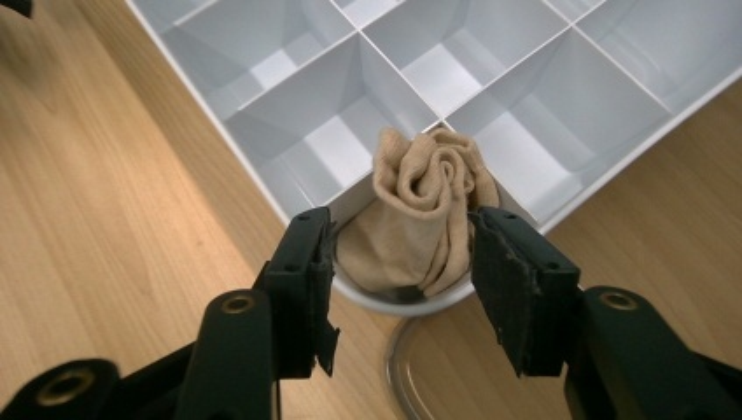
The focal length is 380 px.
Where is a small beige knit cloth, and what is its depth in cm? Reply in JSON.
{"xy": [403, 242], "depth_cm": 15.0}
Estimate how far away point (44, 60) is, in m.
0.259
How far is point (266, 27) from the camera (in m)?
0.226
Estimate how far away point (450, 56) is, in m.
0.240
